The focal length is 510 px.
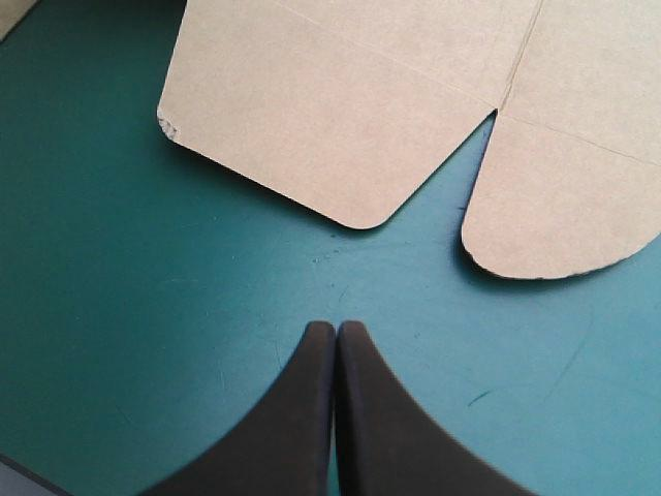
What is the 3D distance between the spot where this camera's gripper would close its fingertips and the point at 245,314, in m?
0.12

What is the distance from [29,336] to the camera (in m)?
0.23

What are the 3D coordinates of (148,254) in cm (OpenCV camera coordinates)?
(-8.5, 1.5, 24.2)

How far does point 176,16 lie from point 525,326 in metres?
0.25

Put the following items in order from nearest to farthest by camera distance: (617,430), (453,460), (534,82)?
(453,460)
(617,430)
(534,82)

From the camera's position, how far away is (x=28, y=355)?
22.3cm

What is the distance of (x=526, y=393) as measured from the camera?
8.62 inches

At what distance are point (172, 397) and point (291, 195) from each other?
0.10m

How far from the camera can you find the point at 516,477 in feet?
0.68

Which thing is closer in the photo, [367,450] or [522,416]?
[367,450]

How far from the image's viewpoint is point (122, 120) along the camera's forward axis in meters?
0.27

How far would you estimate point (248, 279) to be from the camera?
238 millimetres

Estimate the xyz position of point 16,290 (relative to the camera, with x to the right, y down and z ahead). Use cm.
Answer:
(-14.3, 3.1, 23.5)

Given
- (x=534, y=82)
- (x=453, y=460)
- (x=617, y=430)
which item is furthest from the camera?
(x=534, y=82)

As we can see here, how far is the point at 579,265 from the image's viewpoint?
0.24 metres

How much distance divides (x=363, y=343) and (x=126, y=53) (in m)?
0.25

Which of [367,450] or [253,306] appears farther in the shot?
[253,306]

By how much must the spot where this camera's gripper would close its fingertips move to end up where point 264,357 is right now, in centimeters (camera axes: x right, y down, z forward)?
(-2.9, 2.6, 10.2)

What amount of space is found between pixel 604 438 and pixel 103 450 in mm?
205

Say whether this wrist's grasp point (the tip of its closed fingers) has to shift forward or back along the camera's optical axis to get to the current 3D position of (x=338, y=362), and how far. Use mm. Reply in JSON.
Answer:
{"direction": "back", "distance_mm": 23}

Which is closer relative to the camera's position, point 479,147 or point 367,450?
point 367,450

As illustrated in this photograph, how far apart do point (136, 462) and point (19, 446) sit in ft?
0.16

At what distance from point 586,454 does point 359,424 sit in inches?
7.02

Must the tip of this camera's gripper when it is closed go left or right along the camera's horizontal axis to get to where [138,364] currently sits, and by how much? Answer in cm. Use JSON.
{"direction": "left", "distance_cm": 8.4}

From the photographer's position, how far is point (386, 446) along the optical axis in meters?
0.07

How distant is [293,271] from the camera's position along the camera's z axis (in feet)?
0.79

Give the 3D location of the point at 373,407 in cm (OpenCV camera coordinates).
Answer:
(0.7, 2.9, 8.2)
